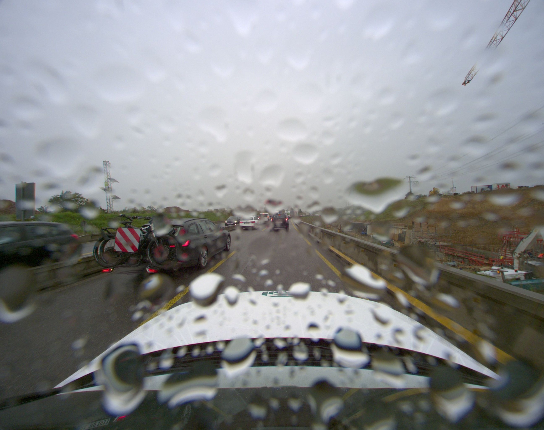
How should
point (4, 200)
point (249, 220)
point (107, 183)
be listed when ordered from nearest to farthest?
point (249, 220)
point (4, 200)
point (107, 183)

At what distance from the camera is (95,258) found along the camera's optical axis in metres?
3.80

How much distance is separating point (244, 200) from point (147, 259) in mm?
16324

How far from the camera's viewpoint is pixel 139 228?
13.4 ft

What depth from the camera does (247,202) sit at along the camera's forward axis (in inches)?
802

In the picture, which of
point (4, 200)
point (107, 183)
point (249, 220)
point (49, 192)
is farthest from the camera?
point (107, 183)

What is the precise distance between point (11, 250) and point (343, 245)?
7.42m

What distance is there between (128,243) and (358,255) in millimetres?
5381

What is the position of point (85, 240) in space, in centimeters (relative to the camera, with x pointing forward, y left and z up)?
(377, 353, -49)

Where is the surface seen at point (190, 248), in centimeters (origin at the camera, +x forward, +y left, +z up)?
(485, 204, -80)

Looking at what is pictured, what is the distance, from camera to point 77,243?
3.73 metres

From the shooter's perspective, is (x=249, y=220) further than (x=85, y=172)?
Yes

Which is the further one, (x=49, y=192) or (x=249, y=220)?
(x=249, y=220)

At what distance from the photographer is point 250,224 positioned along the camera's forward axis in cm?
2029

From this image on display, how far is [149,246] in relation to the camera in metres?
4.27

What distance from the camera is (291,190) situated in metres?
64.2

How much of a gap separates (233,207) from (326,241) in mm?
12953

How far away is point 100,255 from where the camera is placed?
387 cm

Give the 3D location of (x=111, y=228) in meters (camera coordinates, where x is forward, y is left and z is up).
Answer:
(4.00, 3.23, -0.28)

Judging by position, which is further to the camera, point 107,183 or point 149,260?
point 107,183

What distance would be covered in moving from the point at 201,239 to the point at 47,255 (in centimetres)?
288

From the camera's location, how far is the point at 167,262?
4452 millimetres

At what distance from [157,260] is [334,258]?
529 cm
